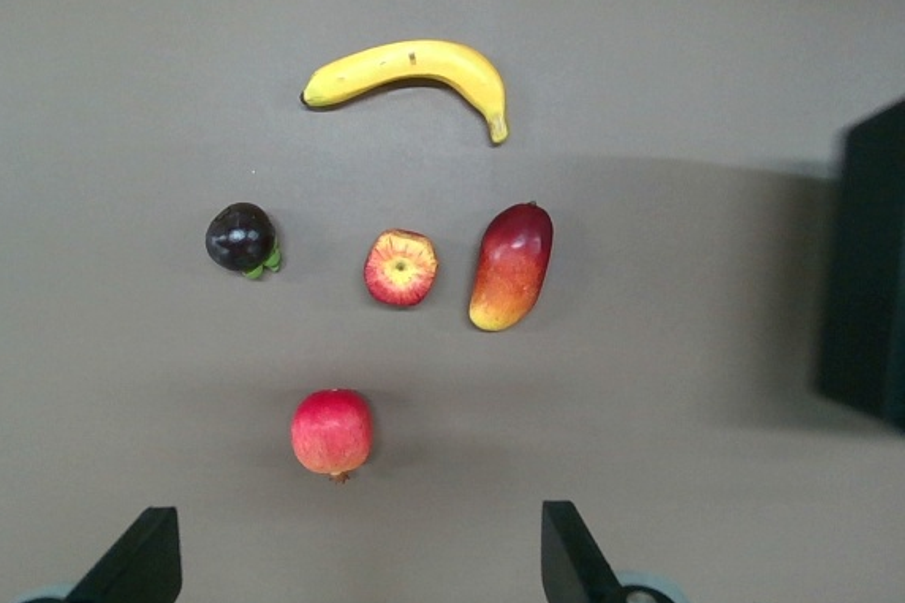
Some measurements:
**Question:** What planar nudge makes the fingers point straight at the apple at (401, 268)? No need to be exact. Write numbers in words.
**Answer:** right one centimetre, up four centimetres

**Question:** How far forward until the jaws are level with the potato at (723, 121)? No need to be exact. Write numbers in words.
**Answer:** not in this picture

